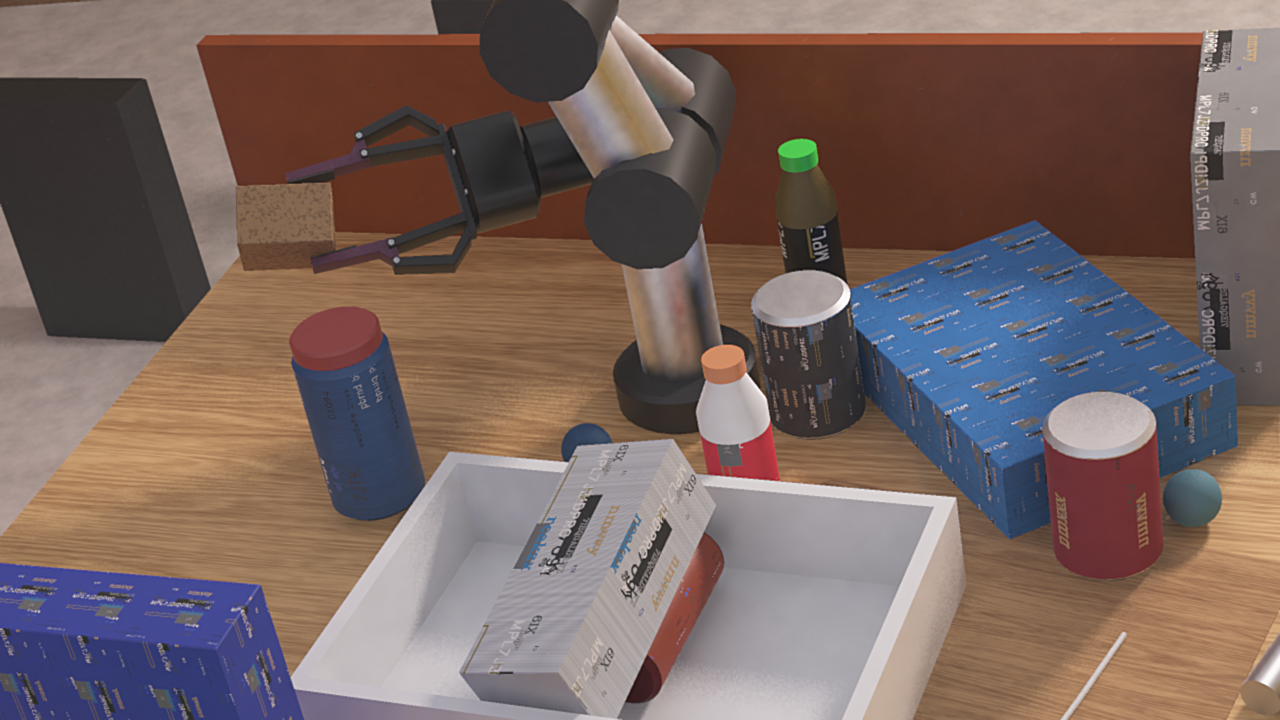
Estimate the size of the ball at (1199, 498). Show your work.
Physical span: about 3.9 cm
Endpoints: (1163, 498), (1221, 498)
Span in the image = 1221 - 1163 = 58 px
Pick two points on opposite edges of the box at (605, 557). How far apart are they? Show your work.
Physical span: about 20.4 cm
Endpoints: (531, 707), (665, 439)
Span in the image = sqrt((665 - 531)^2 + (707 - 439)^2) = 300 px
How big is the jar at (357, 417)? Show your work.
Physical span: about 16.4 cm
Endpoints: (327, 309), (386, 517)
Span in the image = sqrt((386 - 327)^2 + (517 - 309)^2) = 216 px
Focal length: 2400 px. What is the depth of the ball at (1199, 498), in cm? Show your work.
Depth = focal length * physical span / span in the image = 2400 * 3.9 / 58 = 161.4 cm
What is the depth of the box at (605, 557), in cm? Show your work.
Depth = focal length * physical span / span in the image = 2400 * 20.4 / 300 = 163.2 cm
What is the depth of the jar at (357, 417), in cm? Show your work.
Depth = focal length * physical span / span in the image = 2400 * 16.4 / 216 = 182.2 cm
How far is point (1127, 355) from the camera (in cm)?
173.0
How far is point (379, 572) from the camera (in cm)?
164.1
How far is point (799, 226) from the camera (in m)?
1.907
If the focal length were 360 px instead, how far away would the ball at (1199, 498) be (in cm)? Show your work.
Depth = focal length * physical span / span in the image = 360 * 3.9 / 58 = 24.2 cm
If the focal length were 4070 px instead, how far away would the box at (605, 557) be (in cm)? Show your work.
Depth = focal length * physical span / span in the image = 4070 * 20.4 / 300 = 276.8 cm
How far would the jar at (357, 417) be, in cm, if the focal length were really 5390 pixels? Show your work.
Depth = focal length * physical span / span in the image = 5390 * 16.4 / 216 = 409.2 cm
